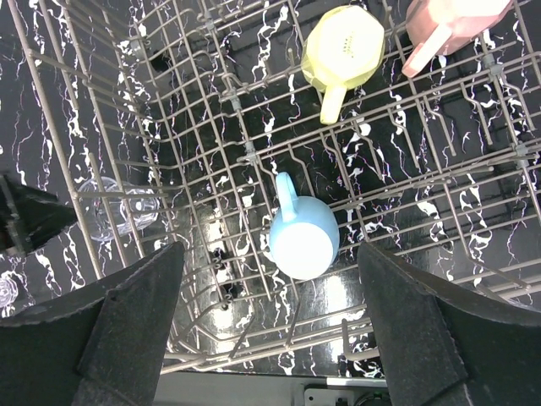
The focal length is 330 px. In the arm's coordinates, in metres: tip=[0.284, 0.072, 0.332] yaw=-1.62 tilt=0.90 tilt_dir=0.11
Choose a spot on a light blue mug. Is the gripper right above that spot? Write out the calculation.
Light blue mug: at (305, 234)
Going straight down, the gripper lands at: (307, 229)
Offset right in the picture ≈ -0.002 m
Offset up in the picture ≈ -0.005 m
Picture right, in the arm's axes = (cos(yaw), sin(yaw)) = (cos(-1.62), sin(-1.62)) = (-0.049, -0.999)
Picture up, in the arm's axes = (-sin(yaw), cos(yaw)) = (0.999, -0.049)
Move = offset right · picture right + offset up · picture up = -0.002 · (-0.049, -0.999) + (-0.005) · (0.999, -0.049) = (-0.005, 0.002) m
Target = tip + move = (0.284, 0.072) + (-0.005, 0.002) = (0.279, 0.074) m
Length of the move = √((-0.005)² + 0.002²) = 0.005 m
Lined up (within 0.02 m)? 0.005 < 0.02, so yes
